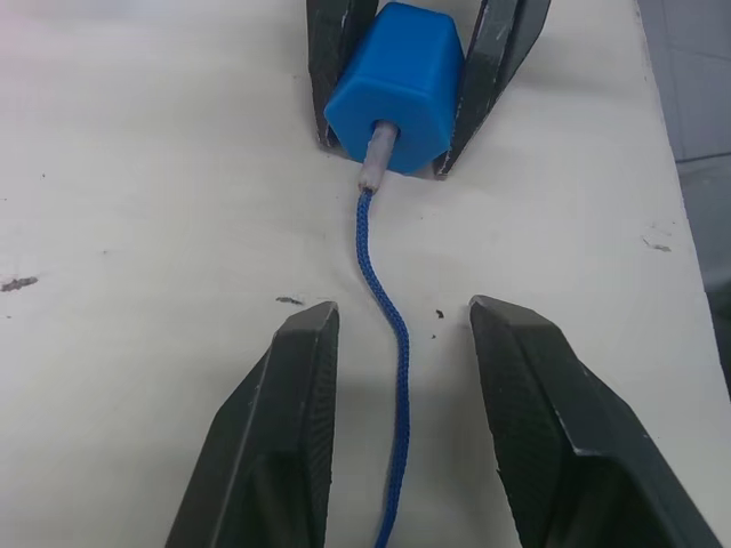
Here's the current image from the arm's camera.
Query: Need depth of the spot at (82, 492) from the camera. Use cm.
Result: The spot at (82, 492) sits 8.4 centimeters from the camera.
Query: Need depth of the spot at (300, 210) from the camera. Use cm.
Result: The spot at (300, 210) sits 11.3 centimeters from the camera.
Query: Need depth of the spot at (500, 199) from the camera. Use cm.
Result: The spot at (500, 199) sits 11.8 centimeters from the camera.
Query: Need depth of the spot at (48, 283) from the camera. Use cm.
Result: The spot at (48, 283) sits 10.2 centimeters from the camera.
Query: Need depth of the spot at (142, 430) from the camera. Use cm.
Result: The spot at (142, 430) sits 8.9 centimeters from the camera.
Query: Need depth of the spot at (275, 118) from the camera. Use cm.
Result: The spot at (275, 118) sits 12.5 centimeters from the camera.
